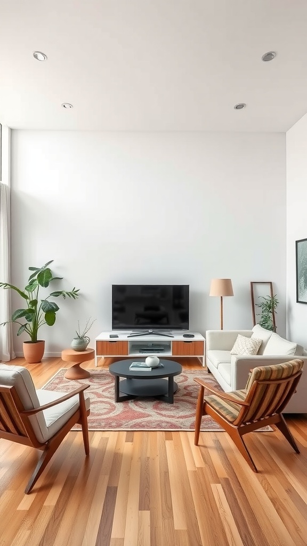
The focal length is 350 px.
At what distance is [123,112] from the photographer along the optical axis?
5.10 metres

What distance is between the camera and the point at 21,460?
8.71ft

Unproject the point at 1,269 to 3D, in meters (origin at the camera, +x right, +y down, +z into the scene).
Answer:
(-2.46, -0.06, 5.61)

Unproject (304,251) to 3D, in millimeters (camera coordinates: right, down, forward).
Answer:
(2216, -309, 5098)

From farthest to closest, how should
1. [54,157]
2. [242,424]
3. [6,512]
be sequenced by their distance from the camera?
[54,157] > [242,424] > [6,512]

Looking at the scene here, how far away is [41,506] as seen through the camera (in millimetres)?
2102

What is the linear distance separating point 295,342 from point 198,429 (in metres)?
3.13

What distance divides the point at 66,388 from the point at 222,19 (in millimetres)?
4246

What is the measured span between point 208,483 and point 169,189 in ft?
14.8

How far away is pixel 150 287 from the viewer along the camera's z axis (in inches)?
223

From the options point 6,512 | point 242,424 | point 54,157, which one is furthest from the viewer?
point 54,157

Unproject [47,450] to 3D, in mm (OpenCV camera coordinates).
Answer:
(-711, 1195, 2338)

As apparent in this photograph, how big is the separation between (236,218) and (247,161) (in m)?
0.98

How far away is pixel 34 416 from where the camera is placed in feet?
7.31

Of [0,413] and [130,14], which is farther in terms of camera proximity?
[130,14]

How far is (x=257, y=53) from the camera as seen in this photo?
145 inches

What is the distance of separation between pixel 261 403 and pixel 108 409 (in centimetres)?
171

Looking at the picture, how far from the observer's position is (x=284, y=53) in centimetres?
367

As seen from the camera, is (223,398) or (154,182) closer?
(223,398)

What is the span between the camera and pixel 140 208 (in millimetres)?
5855

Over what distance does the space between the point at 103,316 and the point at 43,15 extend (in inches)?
162

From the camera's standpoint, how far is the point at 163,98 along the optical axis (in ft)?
15.3

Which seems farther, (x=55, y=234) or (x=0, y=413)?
(x=55, y=234)
